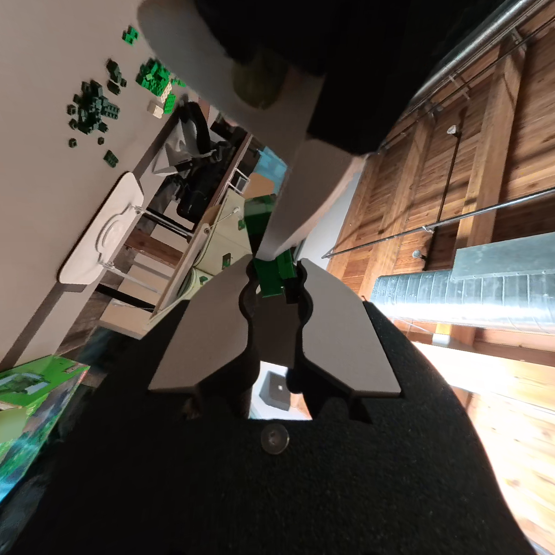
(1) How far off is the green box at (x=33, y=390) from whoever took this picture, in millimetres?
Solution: 340
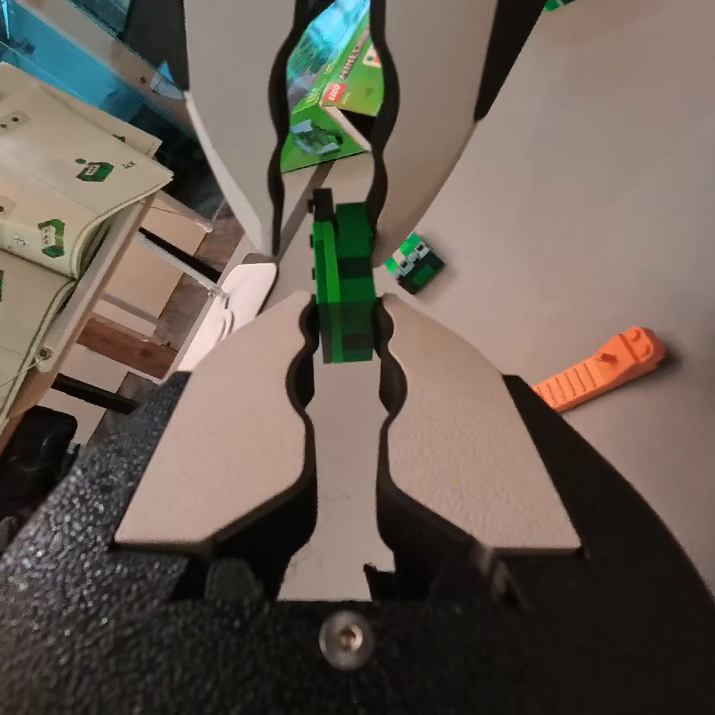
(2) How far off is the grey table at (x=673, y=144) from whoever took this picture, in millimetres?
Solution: 223
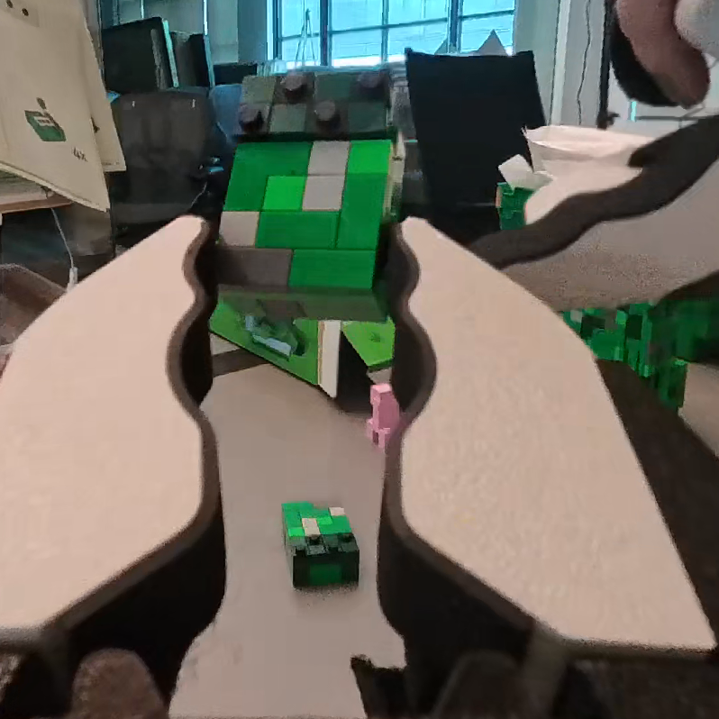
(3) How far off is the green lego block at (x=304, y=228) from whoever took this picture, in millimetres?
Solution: 134
